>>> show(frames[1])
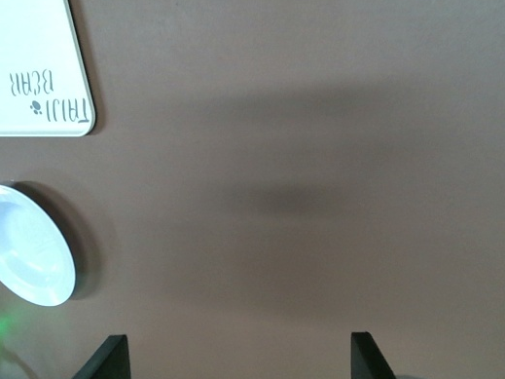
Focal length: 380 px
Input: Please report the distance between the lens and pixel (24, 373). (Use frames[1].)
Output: 85 cm
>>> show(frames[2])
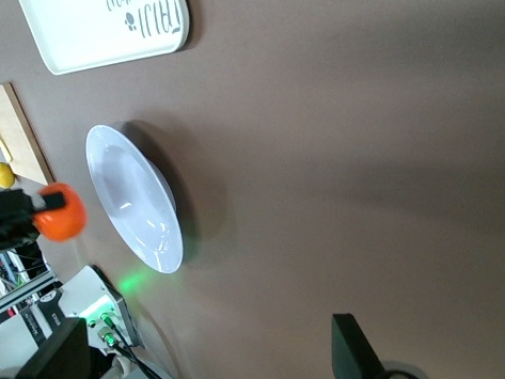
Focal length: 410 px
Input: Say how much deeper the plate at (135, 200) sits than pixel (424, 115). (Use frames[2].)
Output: 36 cm
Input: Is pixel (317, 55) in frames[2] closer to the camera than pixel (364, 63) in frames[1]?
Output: yes
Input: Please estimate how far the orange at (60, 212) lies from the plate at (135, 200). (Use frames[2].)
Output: 11 cm
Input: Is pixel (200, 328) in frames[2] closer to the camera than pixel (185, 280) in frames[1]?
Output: no
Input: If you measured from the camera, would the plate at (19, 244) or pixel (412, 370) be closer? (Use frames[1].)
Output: pixel (412, 370)
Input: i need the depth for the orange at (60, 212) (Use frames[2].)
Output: 52 cm
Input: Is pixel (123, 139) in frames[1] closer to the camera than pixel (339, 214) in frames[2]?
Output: no
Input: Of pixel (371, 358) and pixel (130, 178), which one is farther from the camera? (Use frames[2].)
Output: pixel (130, 178)
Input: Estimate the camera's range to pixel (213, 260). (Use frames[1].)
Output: 51 cm
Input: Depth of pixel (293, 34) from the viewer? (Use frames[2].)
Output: 29 cm
